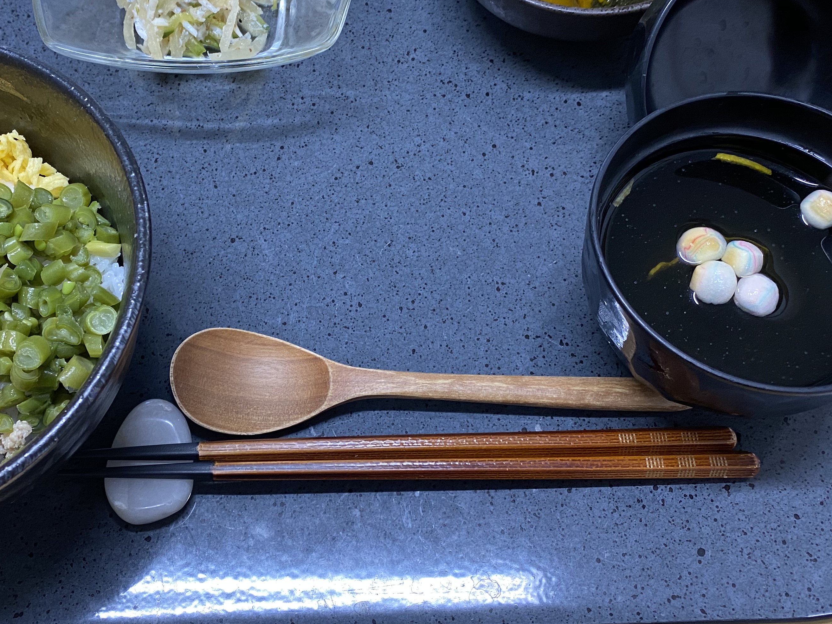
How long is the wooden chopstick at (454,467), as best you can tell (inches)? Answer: 8.4 in
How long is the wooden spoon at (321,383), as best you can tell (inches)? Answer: 6.6 in
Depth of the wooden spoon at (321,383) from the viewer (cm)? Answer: 34.9 cm
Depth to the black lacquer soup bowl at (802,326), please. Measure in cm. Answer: 32.9 cm
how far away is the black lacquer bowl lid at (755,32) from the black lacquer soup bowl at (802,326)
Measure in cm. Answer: 11.0 cm
